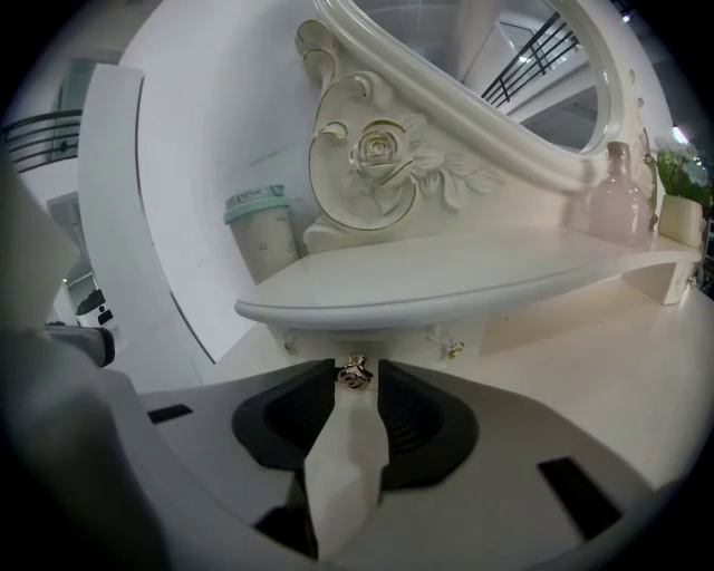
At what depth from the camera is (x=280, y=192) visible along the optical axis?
0.189m

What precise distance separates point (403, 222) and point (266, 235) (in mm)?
158

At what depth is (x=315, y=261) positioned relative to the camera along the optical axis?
6.57 inches

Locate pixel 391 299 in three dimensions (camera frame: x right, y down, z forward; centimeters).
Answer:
(1.6, 0.8, 7.8)

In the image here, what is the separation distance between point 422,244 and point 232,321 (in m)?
0.488

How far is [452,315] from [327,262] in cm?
11.4

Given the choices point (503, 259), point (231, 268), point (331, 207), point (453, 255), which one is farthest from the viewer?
point (231, 268)

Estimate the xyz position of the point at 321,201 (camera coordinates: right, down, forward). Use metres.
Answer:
(-0.041, -0.092, 0.181)

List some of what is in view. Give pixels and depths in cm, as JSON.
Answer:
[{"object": "cream-white dressing-table drawer", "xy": [369, 340], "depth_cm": 10.8}, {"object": "curved raised shelf", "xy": [468, 283], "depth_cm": 7.5}]

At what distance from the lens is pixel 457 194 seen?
0.153m

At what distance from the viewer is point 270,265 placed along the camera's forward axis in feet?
0.643

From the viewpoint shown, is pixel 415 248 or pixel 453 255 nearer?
pixel 453 255

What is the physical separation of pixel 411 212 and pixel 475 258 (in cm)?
9.1

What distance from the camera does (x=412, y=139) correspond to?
136 millimetres

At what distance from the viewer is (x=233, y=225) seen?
0.175 m

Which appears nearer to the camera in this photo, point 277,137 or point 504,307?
point 504,307

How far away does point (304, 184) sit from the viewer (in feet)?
0.702

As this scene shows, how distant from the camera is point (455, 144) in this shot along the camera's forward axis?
0.428 feet
